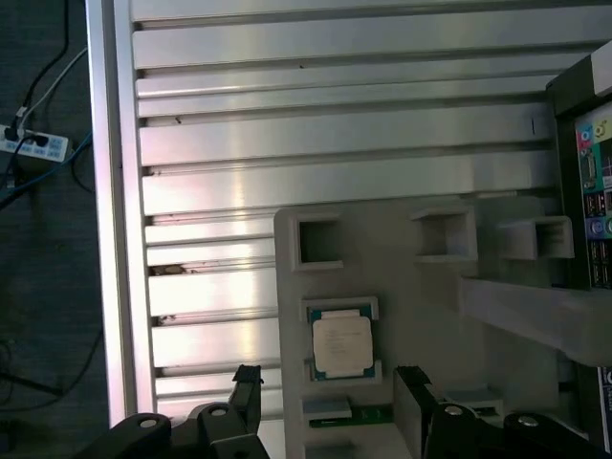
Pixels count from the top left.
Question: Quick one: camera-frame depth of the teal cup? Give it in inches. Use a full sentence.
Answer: I don't see any teal cup in this image.

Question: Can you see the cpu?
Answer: yes

